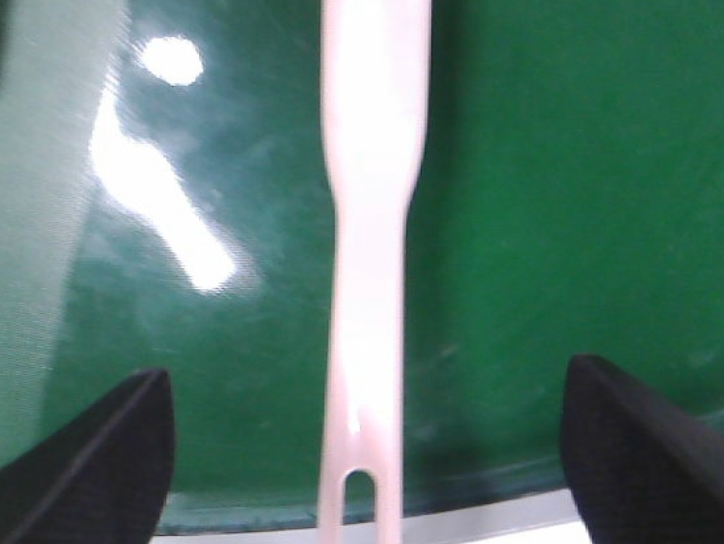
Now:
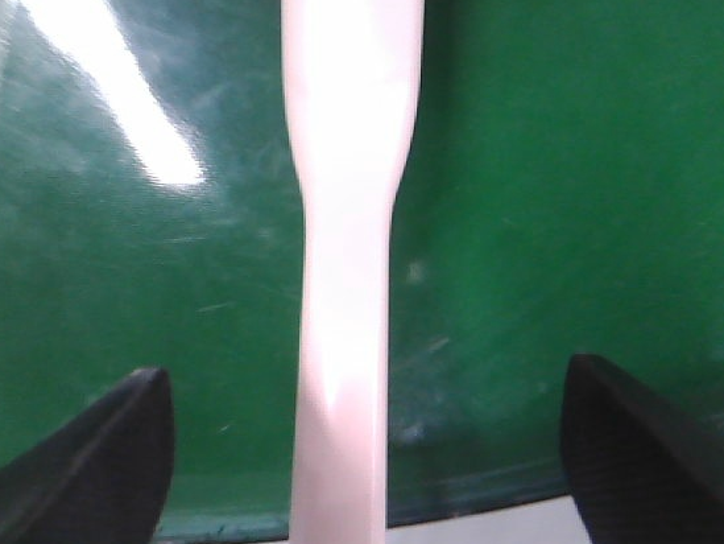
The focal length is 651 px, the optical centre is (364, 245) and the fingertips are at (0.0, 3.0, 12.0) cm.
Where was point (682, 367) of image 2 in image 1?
[666, 372]
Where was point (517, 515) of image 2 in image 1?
[518, 505]
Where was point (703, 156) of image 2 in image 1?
[668, 190]
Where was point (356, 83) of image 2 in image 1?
[378, 116]
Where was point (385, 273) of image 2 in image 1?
[401, 272]
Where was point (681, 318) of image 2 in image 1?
[661, 328]
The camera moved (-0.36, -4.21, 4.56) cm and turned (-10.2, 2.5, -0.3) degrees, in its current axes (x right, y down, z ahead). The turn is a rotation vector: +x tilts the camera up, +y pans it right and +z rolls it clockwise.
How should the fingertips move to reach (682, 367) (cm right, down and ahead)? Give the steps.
Same point in image 1: (666, 372)
Lens distortion: small
Corrected for the turn = (666, 372) rotated by (10.2, -2.5, 0.3) degrees = (627, 255)
Shift in y = 255 − 367 = -112 px
Pixels from centre = 255 − 245 = 10 px
Depth = (focal length × move down − pixels from centre × move ahead) / shift = (651 × (-4.21) − 10 × 4.56) / (-112) = (-2740.71 − 45.6) / (-112) = -2786.31 / (-112) = 24.9 cm
Right of the camera = (x − centre x) × depth / focal length = (682 − 364) × 24.9 / 651 = 12.2 cm
Down from the camera = (y − centre y) × depth / focal length = (367 − 245) × 24.9 / 651 = 4.7 cm
Offset = (right, down, depth) − fingertips = (12.2, 4.7, 24.9) − (0.0, 3.0, 12.0) = (12.2, 1.7, 12.9) cm
If I closed now, would that point be between the fingertips? no
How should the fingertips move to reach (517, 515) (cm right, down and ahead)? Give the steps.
Same point in image 1: (518, 505)
Lens distortion: small
Corrected for the turn = (518, 505) rotated by (10.2, -2.5, 0.3) degrees = (480, 377)
Shift in y = 377 − 515 = -138 px
Pixels from centre = 377 − 245 = 132 px
Depth = (focal length × move down − pixels from centre × move ahead) / shift = (651 × (-4.21) − 132 × 4.56) / (-138) = (-2740.71 − 601.92) / (-138) = -3342.63 / (-138) = 24.2 cm
Right of the camera = (x − centre x) × depth / focal length = (517 − 364) × 24.2 / 651 = 5.7 cm
Down from the camera = (y − centre y) × depth / focal length = (515 − 245) × 24.2 / 651 = 10.0 cm
Offset = (right, down, depth) − fingertips = (5.7, 10.0, 24.2) − (0.0, 3.0, 12.0) = (5.7, 7.0, 12.2) cm
If I closed now, would that point be between the fingertips? no
